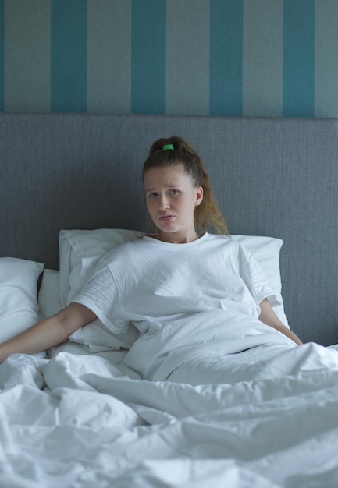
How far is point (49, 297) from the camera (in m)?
2.129
